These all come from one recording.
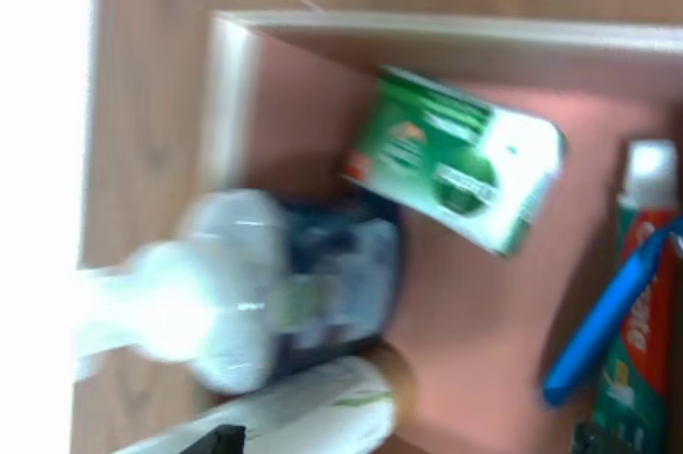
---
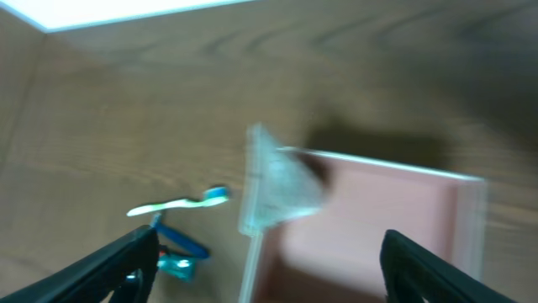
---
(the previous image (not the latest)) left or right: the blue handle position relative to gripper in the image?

right

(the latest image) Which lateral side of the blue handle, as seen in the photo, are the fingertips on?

right

